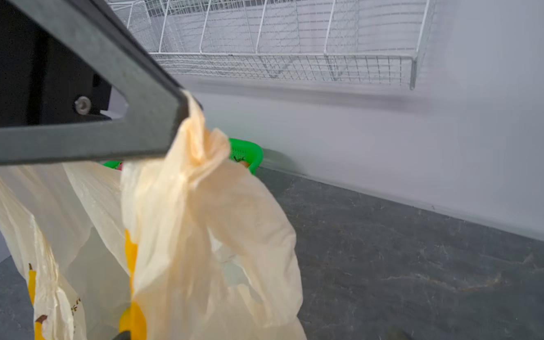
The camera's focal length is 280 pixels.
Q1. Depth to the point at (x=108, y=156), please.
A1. around 7.5 centimeters

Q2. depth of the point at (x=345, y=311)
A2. around 41.1 centimeters

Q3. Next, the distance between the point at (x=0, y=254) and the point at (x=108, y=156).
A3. around 79.9 centimeters

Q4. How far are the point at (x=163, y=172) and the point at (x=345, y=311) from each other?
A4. around 41.8 centimeters

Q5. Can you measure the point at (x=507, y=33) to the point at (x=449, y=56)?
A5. around 6.9 centimeters

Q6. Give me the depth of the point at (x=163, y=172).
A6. around 7.2 centimeters

